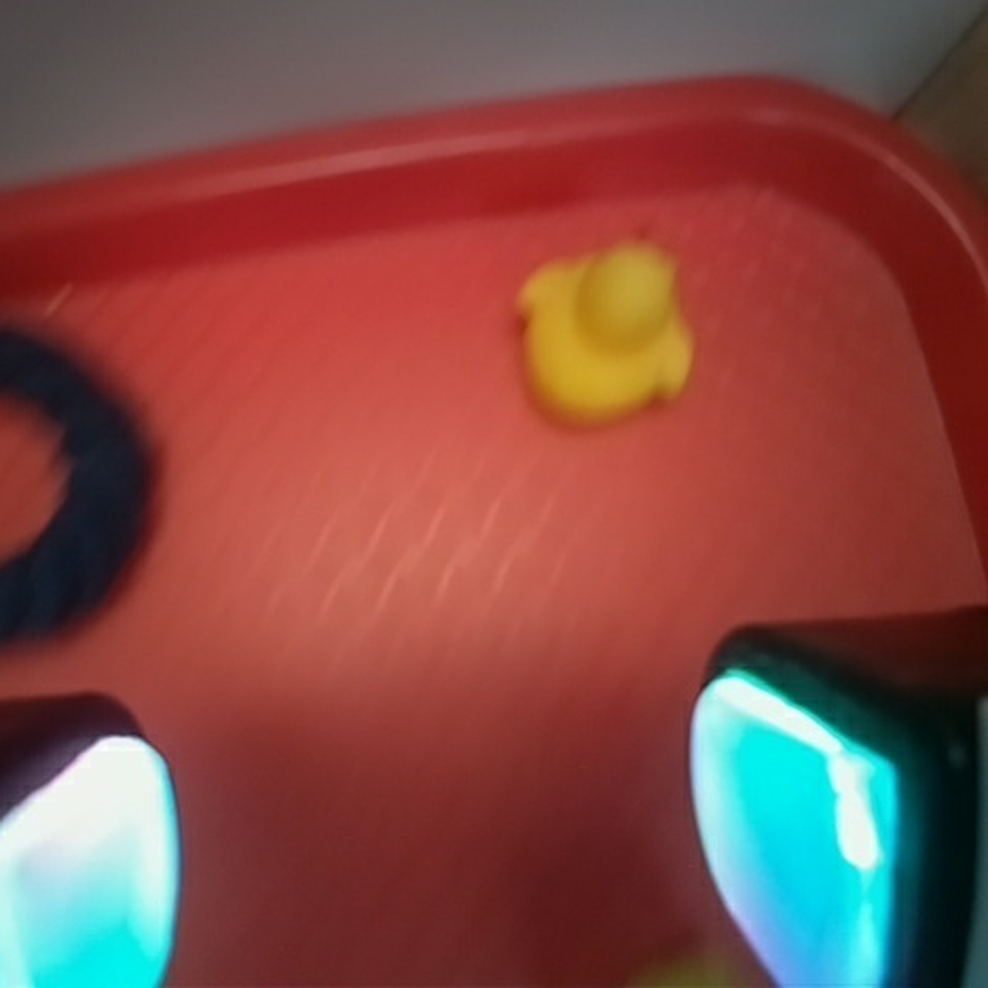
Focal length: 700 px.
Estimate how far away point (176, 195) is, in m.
0.136
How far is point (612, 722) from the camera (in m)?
0.128
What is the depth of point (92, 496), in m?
0.127
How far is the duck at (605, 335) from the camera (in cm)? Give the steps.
Physical size ~ 3.0 cm
Edge pixels: (588, 256), (622, 415)
Apparent size = sqrt((622 - 588)**2 + (415 - 256)**2) = 163 px
Depth = focal length * physical size / apparent size = 700 * 3.0 / 163 = 12.9 cm
